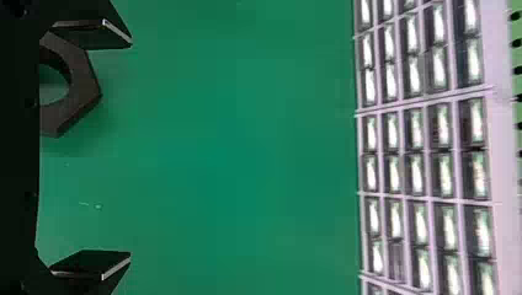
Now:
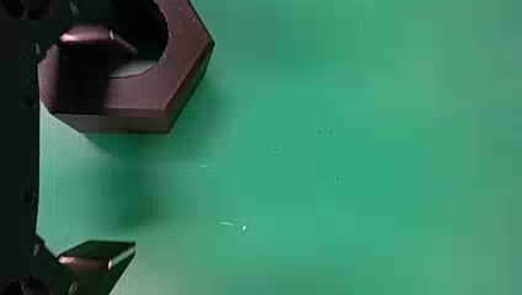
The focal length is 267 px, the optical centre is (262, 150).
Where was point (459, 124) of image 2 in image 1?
[275, 143]
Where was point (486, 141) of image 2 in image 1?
[292, 156]
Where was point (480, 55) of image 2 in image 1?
[297, 97]
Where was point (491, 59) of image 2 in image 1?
[304, 101]
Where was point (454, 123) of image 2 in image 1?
[271, 142]
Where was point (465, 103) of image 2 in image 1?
[281, 129]
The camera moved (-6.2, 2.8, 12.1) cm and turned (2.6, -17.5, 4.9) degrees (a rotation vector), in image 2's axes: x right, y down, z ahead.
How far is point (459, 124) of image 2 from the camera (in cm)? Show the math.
In image 1: (275, 143)
Lens distortion: small
Without the rotation = (275, 143) rotated by (-2.6, 17.5, -4.9) degrees = (360, 150)
Shift in x = 360 - 459 = -99 px
Pixels from centre = 360 - 262 = 98 px
Depth = (focal length · move right - pixels from centre · move ahead) / shift = (267 · (-6.2) - 98 · 12.1) / (-99) = (-1655.4 - 1185.8) / (-99) = -2841.2 / (-99) = 28.7 cm
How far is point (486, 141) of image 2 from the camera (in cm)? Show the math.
In image 1: (292, 156)
Lens distortion: small
Without the rotation = (292, 156) rotated by (-2.6, 17.5, -4.9) degrees = (381, 163)
Shift in x = 381 - 486 = -105 px
Pixels from centre = 381 - 262 = 119 px
Depth = (focal length · move right - pixels from centre · move ahead) / shift = (267 · (-6.2) - 119 · 12.1) / (-105) = (-1655.4 - 1439.9) / (-105) = -3095.3 / (-105) = 29.5 cm
